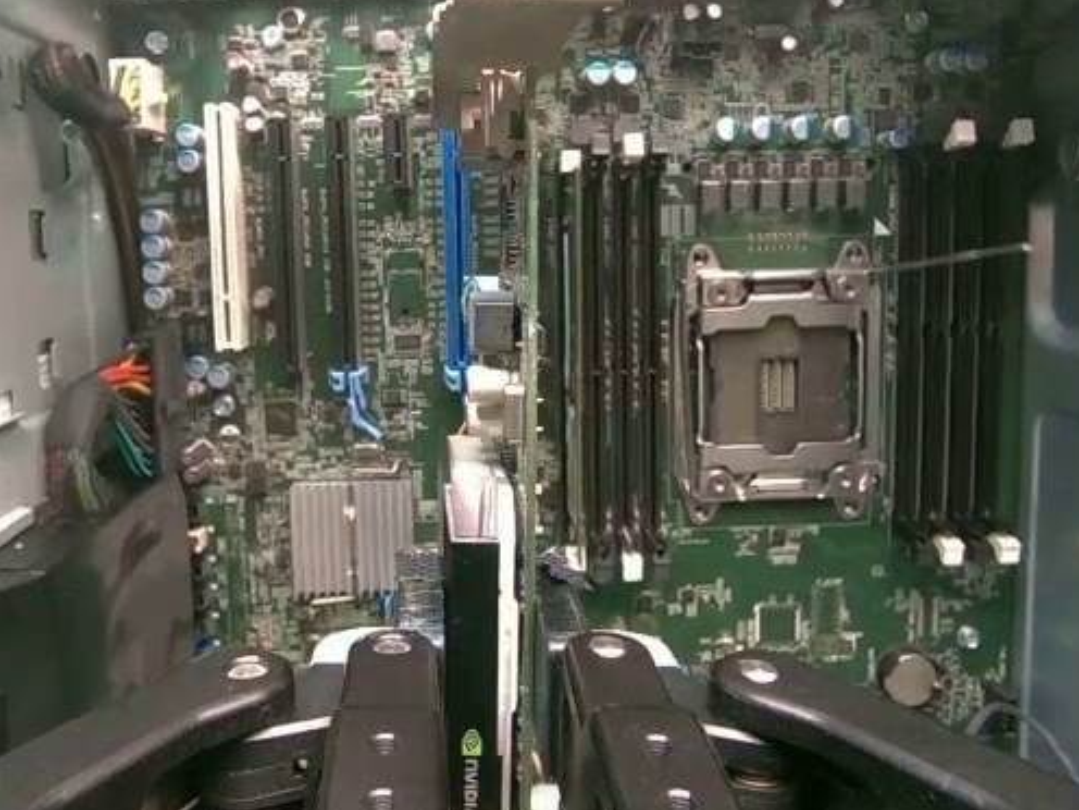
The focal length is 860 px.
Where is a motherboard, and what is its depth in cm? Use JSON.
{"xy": [777, 166], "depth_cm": 30.7}
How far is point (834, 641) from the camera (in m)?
0.32
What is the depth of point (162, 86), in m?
0.30
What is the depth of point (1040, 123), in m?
0.30
